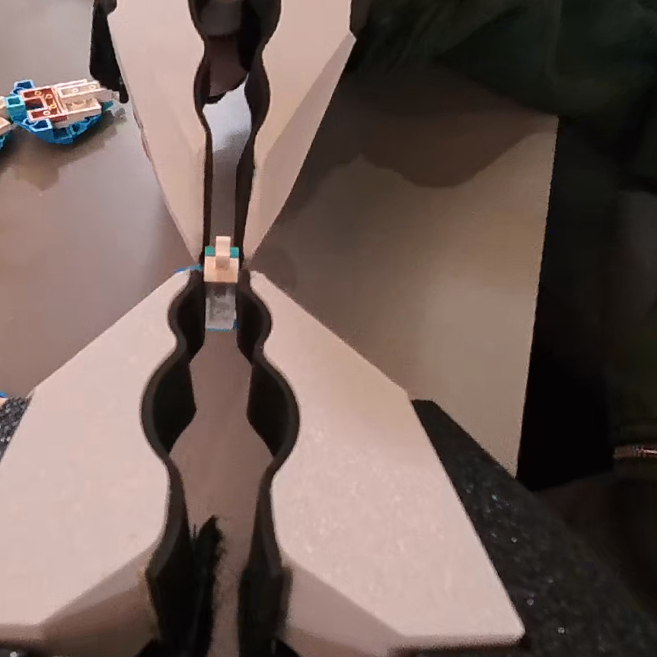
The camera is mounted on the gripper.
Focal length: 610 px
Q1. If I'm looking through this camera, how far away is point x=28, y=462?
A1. about 7.7 centimeters

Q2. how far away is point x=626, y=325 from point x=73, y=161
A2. about 28.3 centimeters

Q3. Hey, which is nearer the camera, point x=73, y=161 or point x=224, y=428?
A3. point x=224, y=428

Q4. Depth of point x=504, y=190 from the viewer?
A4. about 26.8 centimeters

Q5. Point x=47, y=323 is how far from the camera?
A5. about 21.4 centimeters

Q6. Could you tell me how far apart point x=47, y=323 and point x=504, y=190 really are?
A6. about 18.9 centimeters

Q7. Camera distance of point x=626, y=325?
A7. about 34.4 centimeters

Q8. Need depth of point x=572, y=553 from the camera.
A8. about 7.8 centimeters

